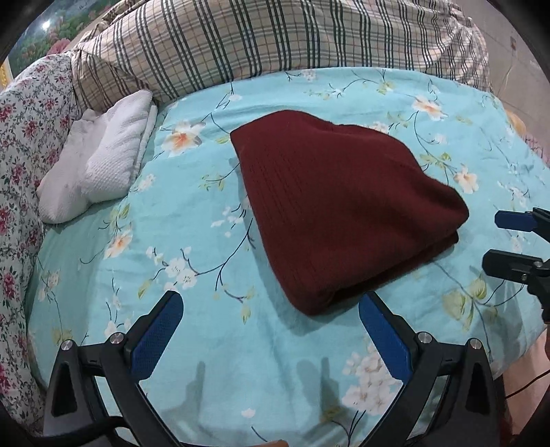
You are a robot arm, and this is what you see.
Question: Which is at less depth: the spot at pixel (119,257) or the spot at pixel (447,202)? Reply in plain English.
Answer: The spot at pixel (447,202) is closer to the camera.

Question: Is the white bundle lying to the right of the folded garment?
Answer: No, it's to the left.

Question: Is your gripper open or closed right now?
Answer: The gripper is open.

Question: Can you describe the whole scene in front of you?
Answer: A dark reddish-brown folded garment lies on a light blue sheet with a floral print. A white bundle of cloth sits to the left, with plaid fabric along the back and a floral fabric at the left edge. Black gripper fingers with blue pads reach in from the bottom, and more black gripper parts show at the right edge.

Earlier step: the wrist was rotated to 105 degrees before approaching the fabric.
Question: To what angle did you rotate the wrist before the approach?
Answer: I rotated the wrist to 105 degrees.

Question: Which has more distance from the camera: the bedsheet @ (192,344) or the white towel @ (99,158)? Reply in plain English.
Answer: The white towel is more distant.

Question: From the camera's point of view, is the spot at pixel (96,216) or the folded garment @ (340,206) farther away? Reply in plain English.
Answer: The spot at pixel (96,216) is farther.

